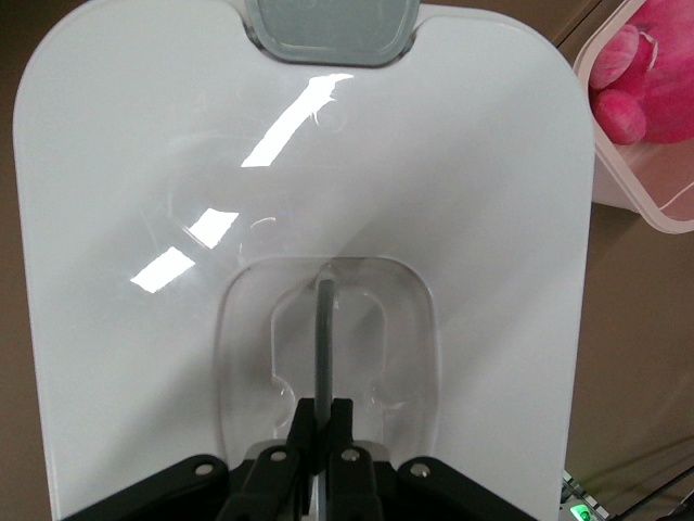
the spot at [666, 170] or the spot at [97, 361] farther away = spot at [666, 170]
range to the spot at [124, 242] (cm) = 16
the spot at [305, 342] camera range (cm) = 18
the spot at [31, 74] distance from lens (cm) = 15
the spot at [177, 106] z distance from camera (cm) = 16
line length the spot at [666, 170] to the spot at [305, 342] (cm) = 50
